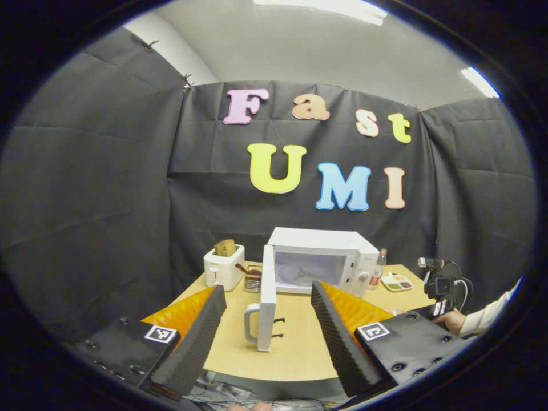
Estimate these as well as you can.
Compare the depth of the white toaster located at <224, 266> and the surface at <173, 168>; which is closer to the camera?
The white toaster located at <224, 266>.
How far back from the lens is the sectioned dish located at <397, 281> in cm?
73.9 cm.
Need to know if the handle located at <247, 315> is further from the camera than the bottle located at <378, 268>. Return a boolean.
False
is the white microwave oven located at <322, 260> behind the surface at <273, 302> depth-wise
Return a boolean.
True
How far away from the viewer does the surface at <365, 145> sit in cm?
112.8 cm.
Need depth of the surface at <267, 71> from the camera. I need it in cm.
212.0 cm.
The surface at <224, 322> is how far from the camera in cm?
48.8 cm.
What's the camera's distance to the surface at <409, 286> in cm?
66.1 cm.
